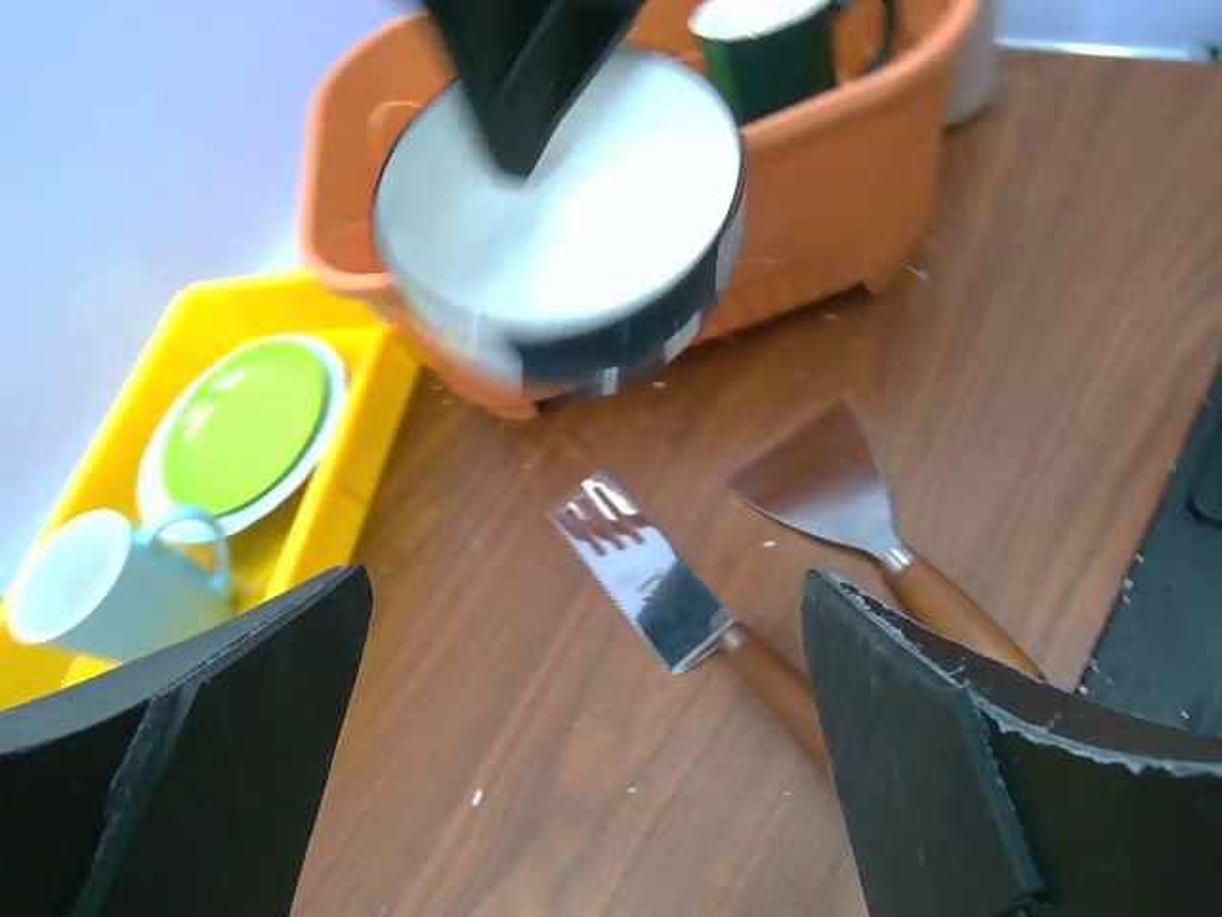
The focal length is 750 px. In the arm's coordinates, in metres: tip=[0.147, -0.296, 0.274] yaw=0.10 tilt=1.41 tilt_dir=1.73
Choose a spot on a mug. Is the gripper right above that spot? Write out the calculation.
Mug: at (770, 48)
Spot straight below the gripper: (784, 788)
Offset right in the picture ≈ 0.059 m
Offset up in the picture ≈ 0.366 m
Picture right, in the arm's axes = (cos(yaw), sin(yaw)) = (cos(0.10), sin(0.10)) = (0.995, 0.100)
Picture up, in the arm's axes = (-sin(yaw), cos(yaw)) = (-0.100, 0.995)
Move = offset right * picture right + offset up * picture up = 0.059 * (0.995, 0.100) + 0.366 * (-0.100, 0.995) = (0.022, 0.370) m
Target = tip + move = (0.147, -0.296) + (0.022, 0.370) = (0.169, 0.074) m
Length of the move = sqrt(0.022^2 + 0.370^2) = 0.371 m
Lined up (within 0.02 m)? 0.371 >= 0.02, so no
